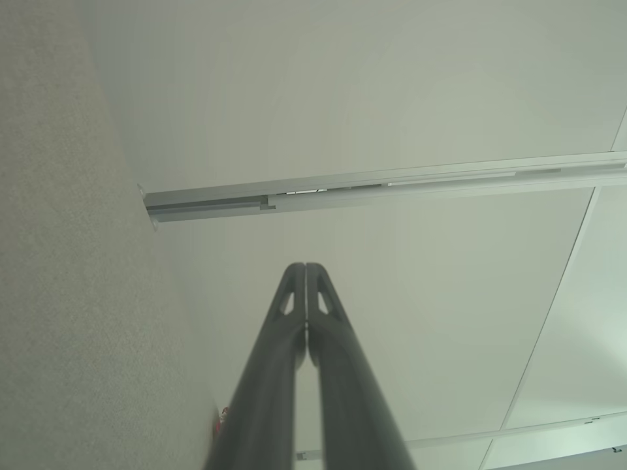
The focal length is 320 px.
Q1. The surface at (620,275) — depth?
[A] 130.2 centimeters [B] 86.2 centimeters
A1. B

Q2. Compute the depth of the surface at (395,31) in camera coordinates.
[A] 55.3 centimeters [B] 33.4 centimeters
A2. A

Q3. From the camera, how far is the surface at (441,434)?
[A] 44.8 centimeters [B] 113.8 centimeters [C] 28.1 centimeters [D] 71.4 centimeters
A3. B

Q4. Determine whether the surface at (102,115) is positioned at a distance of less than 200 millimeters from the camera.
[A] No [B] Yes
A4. A

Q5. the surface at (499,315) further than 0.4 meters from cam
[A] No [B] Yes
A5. B

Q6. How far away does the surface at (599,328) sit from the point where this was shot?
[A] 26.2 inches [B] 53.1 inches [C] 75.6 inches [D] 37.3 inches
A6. D

